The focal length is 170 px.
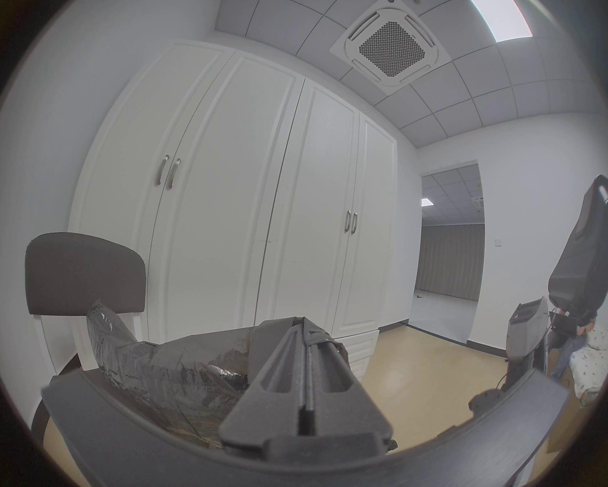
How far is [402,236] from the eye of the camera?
198.7 centimetres

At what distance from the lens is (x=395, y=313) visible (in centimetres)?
198.3

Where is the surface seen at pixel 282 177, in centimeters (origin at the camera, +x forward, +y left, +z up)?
(63.2, 8.4, 26.2)

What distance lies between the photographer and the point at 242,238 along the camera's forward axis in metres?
0.57

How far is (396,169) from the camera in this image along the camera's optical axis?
97.9cm

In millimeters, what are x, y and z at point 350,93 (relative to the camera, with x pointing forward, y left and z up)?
(1551, -560, 1825)

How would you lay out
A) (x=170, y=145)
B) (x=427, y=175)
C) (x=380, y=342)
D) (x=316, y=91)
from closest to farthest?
1. (x=170, y=145)
2. (x=316, y=91)
3. (x=380, y=342)
4. (x=427, y=175)

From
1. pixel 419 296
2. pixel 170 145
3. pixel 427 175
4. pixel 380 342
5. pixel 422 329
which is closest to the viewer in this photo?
pixel 170 145

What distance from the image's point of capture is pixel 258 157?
58.5cm

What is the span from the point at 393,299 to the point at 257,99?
7.790 ft

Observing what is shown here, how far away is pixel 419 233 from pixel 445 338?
1.55 m

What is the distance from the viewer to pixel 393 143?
0.99 metres

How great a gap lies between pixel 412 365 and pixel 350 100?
285.1 centimetres

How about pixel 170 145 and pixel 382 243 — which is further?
pixel 382 243

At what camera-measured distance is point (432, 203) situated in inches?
158.09

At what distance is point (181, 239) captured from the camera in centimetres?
47.3

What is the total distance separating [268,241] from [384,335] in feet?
6.48

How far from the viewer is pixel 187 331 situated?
47.5cm

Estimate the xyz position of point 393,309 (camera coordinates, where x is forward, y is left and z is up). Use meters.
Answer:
(1.957, -1.194, -0.886)

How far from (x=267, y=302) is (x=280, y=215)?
0.34 meters

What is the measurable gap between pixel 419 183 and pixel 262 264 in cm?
281.5

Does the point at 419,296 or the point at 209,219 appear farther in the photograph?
the point at 419,296
